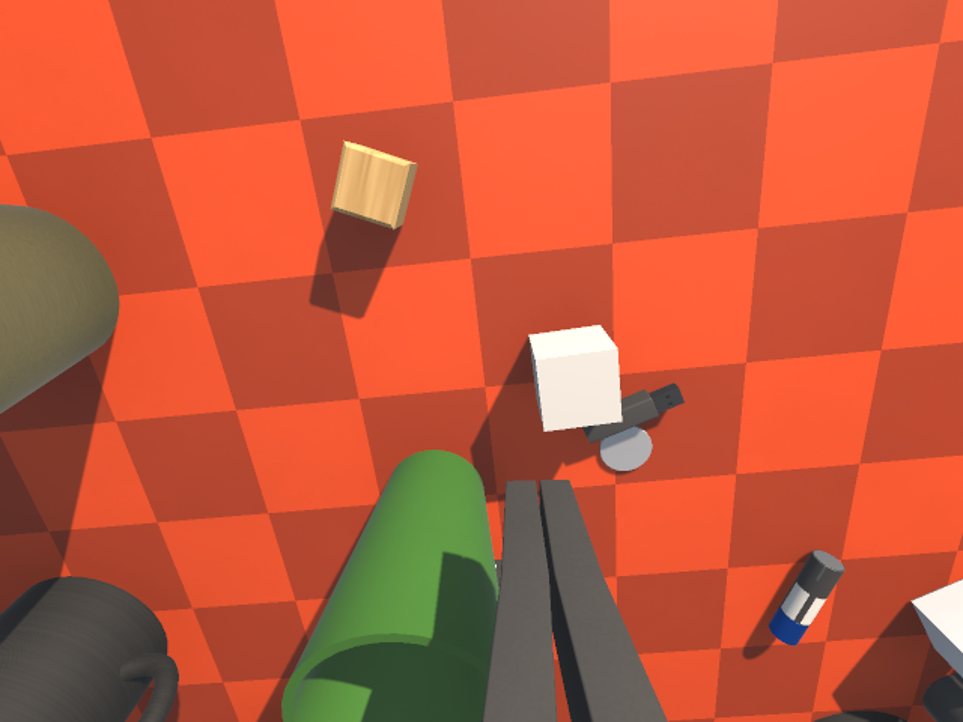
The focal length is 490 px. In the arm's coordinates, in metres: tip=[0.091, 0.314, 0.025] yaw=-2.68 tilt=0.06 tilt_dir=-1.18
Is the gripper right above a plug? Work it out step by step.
Plug: at (637, 411)
Going straight down, the gripper lands at: (516, 374)
Gap right in the picture ≈ 0.051 m
Gap up in the picture ≈ -0.014 m
Picture right, in the arm's axes = (cos(yaw), sin(yaw)) = (cos(-2.68), sin(-2.68)) = (-0.895, -0.445)
Picture up, in the arm's axes = (-sin(yaw), cos(yaw)) = (0.445, -0.895)
Move = gap right × picture right + gap up × picture up = 0.051 × (-0.895, -0.445) + (-0.014) × (0.445, -0.895) = (-0.052, -0.010) m
Target = tip + move = (0.091, 0.314) + (-0.052, -0.010) = (0.039, 0.304) m
Length of the move = √((-0.052)² + (-0.010)²) = 0.053 m
Lined up (within 0.02 m)? 0.053 ≥ 0.02, so no
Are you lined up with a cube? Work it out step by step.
Cube: at (577, 378)
Going straight down, the gripper lands at: (516, 374)
Gap right in the picture ≈ 0.021 m
Gap up in the picture ≈ 0.010 m
Picture right, in the arm's axes = (cos(yaw), sin(yaw)) = (cos(-2.68), sin(-2.68)) = (-0.895, -0.445)
Picture up, in the arm's axes = (-sin(yaw), cos(yaw)) = (0.445, -0.895)
Move = gap right × picture right + gap up × picture up = 0.021 × (-0.895, -0.445) + 0.010 × (0.445, -0.895) = (-0.014, -0.018) m
Target = tip + move = (0.091, 0.314) + (-0.014, -0.018) = (0.077, 0.296) m
Length of the move = √((-0.014)² + (-0.018)²) = 0.023 m
Lined up (within 0.02 m)? 0.023 ≥ 0.02, so no
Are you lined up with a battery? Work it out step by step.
Battery: at (805, 597)
Going straight down, the gripper lands at: (516, 374)
Gap right in the picture ≈ 0.140 m
Gap up in the picture ≈ -0.119 m
Picture right, in the arm's axes = (cos(yaw), sin(yaw)) = (cos(-2.68), sin(-2.68)) = (-0.895, -0.445)
Picture up, in the arm's axes = (-sin(yaw), cos(yaw)) = (0.445, -0.895)
Move = gap right × picture right + gap up × picture up = 0.140 × (-0.895, -0.445) + (-0.119) × (0.445, -0.895) = (-0.178, 0.044) m
Target = tip + move = (0.091, 0.314) + (-0.178, 0.044) = (-0.087, 0.358) m
Length of the move = √((-0.178)² + 0.044²) = 0.183 m
Lined up (within 0.02 m)? 0.183 ≥ 0.02, so no
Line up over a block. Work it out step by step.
Block: at (373, 185)
Going straight down, the gripper lands at: (516, 374)
Gap right in the picture ≈ -0.048 m
Gap up in the picture ≈ 0.080 m
Picture right, in the arm's axes = (cos(yaw), sin(yaw)) = (cos(-2.68), sin(-2.68)) = (-0.895, -0.445)
Picture up, in the arm's axes = (-sin(yaw), cos(yaw)) = (0.445, -0.895)
Move = gap right × picture right + gap up × picture up = -0.048 × (-0.895, -0.445) + 0.080 × (0.445, -0.895) = (0.079, -0.050) m
Target = tip + move = (0.091, 0.314) + (0.079, -0.050) = (0.170, 0.264) m
Length of the move = √(0.079² + (-0.050)²) = 0.093 m
Already lined up (within 0.02 m)? 0.093 ≥ 0.02, so no
